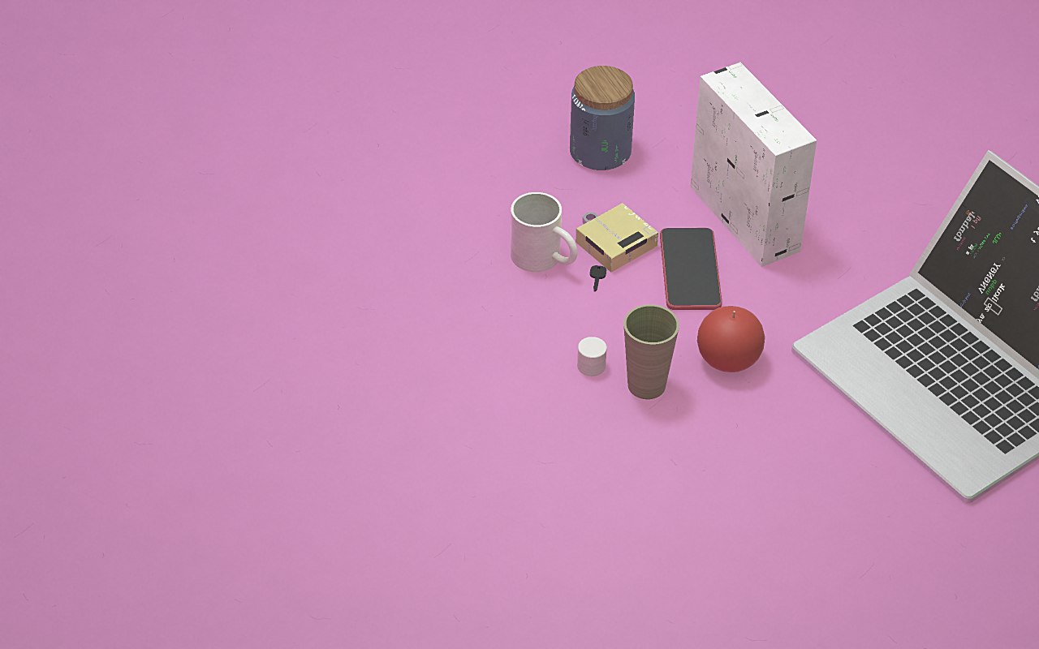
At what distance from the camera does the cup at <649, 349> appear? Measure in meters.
2.49 m.
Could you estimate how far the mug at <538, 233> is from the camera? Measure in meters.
2.67 m.
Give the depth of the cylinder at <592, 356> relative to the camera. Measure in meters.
2.57 m.
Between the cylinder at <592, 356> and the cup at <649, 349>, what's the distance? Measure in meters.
0.10 m.
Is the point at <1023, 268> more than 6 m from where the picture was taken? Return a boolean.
False
